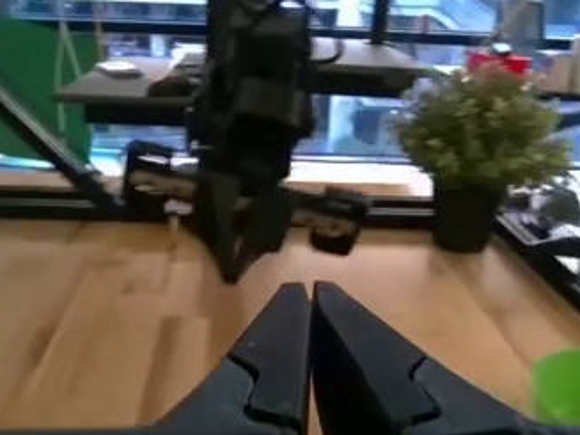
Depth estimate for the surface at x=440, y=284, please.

627 millimeters

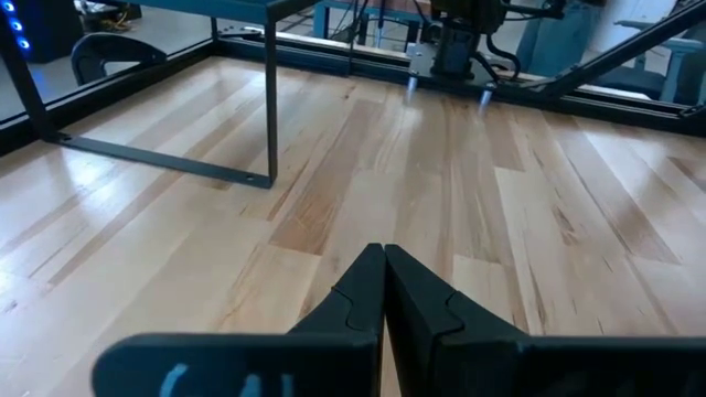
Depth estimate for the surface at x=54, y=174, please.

271 millimeters

